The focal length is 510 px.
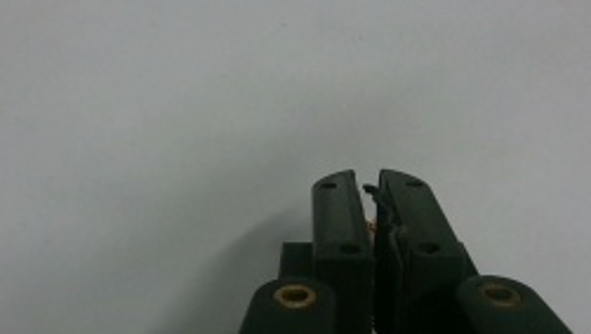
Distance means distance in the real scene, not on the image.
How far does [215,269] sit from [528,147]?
0.09 m

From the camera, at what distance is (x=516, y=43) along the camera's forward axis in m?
0.16

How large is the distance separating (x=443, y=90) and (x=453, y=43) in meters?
0.02

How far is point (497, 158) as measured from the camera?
13.9 cm

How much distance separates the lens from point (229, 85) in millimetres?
150

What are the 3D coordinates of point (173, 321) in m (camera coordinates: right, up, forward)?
(-0.029, -0.037, 0.121)

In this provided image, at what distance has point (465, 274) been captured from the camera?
74 millimetres

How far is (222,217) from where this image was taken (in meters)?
0.13

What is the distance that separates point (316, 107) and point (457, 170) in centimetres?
4.3

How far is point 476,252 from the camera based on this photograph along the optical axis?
0.13 m

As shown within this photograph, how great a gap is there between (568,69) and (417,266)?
0.11m

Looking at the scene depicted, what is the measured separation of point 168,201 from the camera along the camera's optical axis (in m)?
0.13

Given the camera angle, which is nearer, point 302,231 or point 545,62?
point 302,231

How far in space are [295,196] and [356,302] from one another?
6.3 cm

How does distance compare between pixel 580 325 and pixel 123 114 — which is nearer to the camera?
pixel 580 325

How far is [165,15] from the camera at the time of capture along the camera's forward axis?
0.16 meters

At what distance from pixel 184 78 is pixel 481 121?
0.282 ft

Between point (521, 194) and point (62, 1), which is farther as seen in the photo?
point (62, 1)

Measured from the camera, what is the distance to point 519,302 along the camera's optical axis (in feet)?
0.22

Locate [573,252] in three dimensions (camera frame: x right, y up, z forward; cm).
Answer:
(7.1, -2.2, 12.7)

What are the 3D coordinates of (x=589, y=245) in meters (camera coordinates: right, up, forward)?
(0.076, -0.020, 0.127)
